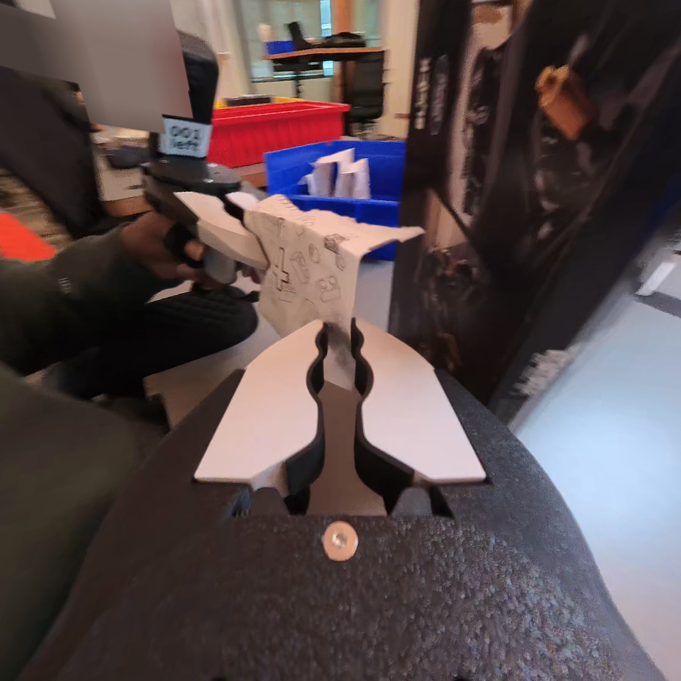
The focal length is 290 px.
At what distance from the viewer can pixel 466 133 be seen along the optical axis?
135 millimetres

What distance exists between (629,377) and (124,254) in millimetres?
536

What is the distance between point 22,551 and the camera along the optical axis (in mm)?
140

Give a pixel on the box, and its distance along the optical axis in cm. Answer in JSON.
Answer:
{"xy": [516, 221], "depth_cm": 11.7}

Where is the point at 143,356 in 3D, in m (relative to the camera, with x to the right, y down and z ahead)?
(-0.217, 0.018, 0.315)

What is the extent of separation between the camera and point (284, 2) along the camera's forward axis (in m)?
4.539

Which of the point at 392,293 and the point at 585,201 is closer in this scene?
the point at 585,201

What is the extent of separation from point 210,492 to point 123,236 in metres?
0.331

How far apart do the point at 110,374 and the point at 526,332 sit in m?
0.379

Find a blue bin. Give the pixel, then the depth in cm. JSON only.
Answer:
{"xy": [368, 206], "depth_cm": 39.7}

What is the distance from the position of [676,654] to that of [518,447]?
8.74 inches

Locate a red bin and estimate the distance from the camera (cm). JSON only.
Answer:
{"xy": [276, 129], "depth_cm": 73.1}

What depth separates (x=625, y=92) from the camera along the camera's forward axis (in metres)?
0.075

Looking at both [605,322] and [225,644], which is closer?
[225,644]

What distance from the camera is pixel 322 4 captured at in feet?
14.532

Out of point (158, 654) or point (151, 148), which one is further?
point (151, 148)

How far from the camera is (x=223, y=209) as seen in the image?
21.6 cm

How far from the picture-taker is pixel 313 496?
0.730ft

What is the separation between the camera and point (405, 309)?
0.246m

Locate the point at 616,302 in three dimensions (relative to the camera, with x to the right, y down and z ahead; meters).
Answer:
(0.112, -0.015, 0.116)
